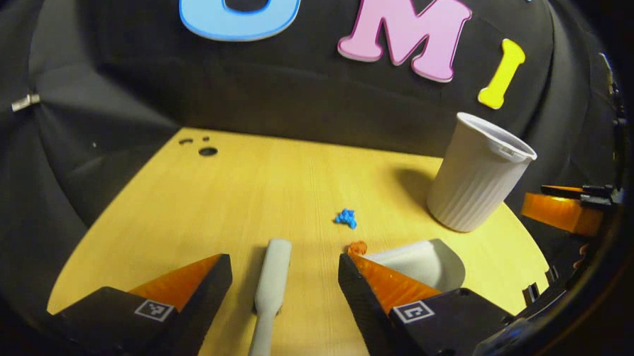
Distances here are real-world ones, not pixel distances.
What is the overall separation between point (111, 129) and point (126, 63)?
21.9 cm

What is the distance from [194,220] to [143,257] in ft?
0.396

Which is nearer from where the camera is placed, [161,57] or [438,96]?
[161,57]

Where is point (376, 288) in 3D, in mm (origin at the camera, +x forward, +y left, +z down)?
(100, -32, 64)

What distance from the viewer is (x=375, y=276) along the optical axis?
11.3cm

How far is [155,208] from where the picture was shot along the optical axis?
340mm

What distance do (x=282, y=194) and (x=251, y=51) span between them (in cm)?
35.8

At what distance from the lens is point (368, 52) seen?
42.1 cm

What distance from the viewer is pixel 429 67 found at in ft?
1.480

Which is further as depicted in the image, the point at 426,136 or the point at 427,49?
the point at 426,136

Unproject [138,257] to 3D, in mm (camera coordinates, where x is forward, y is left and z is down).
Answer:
(247, 260, 149)

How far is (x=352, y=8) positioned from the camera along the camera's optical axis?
341 millimetres

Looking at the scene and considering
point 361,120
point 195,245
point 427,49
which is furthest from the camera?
point 361,120

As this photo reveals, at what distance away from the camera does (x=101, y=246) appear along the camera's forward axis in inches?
8.92

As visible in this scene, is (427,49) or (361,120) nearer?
(427,49)

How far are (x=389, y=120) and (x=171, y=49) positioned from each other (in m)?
0.600

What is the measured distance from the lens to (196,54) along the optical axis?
1.269 feet

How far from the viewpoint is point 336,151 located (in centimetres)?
63.1

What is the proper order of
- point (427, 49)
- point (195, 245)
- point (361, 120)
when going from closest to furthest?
1. point (195, 245)
2. point (427, 49)
3. point (361, 120)

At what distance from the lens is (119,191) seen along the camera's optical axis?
339 millimetres

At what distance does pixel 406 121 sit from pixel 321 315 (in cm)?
56.9

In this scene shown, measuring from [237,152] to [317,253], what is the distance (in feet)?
1.169

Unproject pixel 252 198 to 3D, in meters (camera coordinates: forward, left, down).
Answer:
(0.424, 0.123, 0.048)
